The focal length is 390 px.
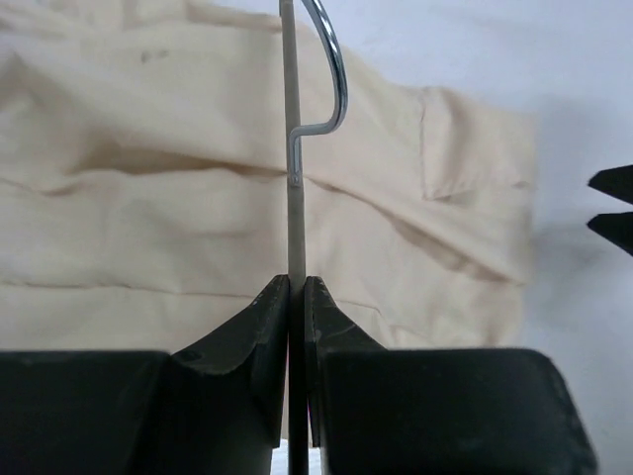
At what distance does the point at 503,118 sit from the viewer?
0.385 meters

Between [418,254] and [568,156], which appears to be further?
[568,156]

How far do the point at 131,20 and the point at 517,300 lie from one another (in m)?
0.405

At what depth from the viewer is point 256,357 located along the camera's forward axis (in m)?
0.073

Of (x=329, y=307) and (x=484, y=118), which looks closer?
(x=329, y=307)

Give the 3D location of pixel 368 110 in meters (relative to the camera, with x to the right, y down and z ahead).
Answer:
(0.044, -0.118, 0.343)

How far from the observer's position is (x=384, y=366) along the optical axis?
0.109 feet

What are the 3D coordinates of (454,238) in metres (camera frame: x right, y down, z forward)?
(0.121, -0.004, 0.345)

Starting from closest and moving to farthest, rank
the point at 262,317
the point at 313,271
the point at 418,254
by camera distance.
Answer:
the point at 262,317
the point at 313,271
the point at 418,254

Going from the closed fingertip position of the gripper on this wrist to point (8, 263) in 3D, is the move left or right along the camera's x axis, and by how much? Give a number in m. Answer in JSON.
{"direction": "left", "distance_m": 0.200}

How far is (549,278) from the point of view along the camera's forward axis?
364 millimetres

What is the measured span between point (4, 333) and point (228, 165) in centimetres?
19.1

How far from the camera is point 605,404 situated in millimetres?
355

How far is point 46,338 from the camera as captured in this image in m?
0.251

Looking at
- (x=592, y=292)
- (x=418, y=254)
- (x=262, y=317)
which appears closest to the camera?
(x=262, y=317)

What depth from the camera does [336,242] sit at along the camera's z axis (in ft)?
1.013

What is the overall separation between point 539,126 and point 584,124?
61mm

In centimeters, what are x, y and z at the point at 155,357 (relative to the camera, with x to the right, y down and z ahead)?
(-1.4, 1.0, 3.3)

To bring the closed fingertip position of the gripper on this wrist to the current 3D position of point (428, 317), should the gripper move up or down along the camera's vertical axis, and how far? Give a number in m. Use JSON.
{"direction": "down", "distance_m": 0.046}

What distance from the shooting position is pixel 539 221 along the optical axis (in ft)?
1.227

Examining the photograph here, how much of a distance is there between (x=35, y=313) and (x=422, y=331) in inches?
11.13

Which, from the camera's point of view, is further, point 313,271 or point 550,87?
point 550,87

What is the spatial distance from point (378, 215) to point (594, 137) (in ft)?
0.909

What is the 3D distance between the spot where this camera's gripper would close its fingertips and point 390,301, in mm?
182

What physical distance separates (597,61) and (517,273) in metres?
0.282

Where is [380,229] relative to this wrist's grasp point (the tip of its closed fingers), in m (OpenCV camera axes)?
(0.058, -0.028, 0.178)

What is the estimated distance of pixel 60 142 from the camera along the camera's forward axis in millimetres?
278
